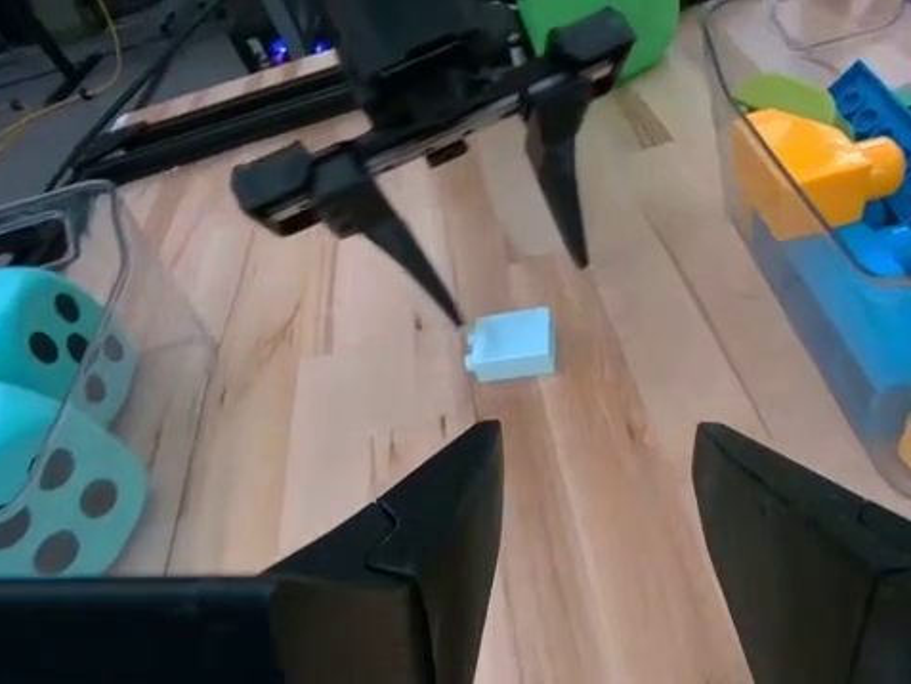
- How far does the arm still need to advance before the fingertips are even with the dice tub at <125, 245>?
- 21.8cm
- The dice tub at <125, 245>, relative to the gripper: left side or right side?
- Left
